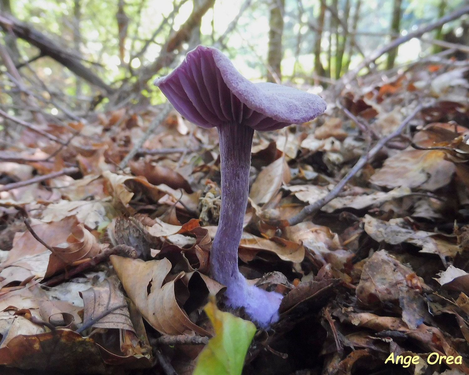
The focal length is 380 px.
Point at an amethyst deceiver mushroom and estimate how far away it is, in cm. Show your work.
Pixel: (234, 127)
Edge pixels: (218, 50), (260, 326)
Span in pixels = sqrt((260 - 218)^2 + (326 - 50)^2) = 279 px
Real span: about 7.7 cm
Distance = focal length * real span / span in pixels = 380 * 7.7 / 279 = 10.5 cm
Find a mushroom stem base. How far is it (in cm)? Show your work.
Pixel: (234, 227)
Edge pixels: (227, 123), (254, 320)
Span in pixels = sqrt((254 - 227)^2 + (320 - 123)^2) = 199 px
Real span: about 5.9 cm
Distance = focal length * real span / span in pixels = 380 * 5.9 / 199 = 11.3 cm
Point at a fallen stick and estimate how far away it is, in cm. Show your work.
Pixel: (352, 172)
Edge pixels: (290, 224), (423, 106)
Span in pixels = sqrt((423 - 290)^2 + (224 - 106)^2) = 178 px
Real span: about 6.8 cm
Distance = focal length * real span / span in pixels = 380 * 6.8 / 178 = 14.5 cm
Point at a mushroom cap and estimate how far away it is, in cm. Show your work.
Pixel: (233, 94)
Edge pixels: (156, 79), (319, 114)
Span in pixels = sqrt((319 - 156)^2 + (114 - 79)^2) = 167 px
Real span: about 4.2 cm
Distance = focal length * real span / span in pixels = 380 * 4.2 / 167 = 9.6 cm
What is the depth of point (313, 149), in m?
0.188
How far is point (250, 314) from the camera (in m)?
0.112
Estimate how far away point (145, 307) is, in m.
0.102
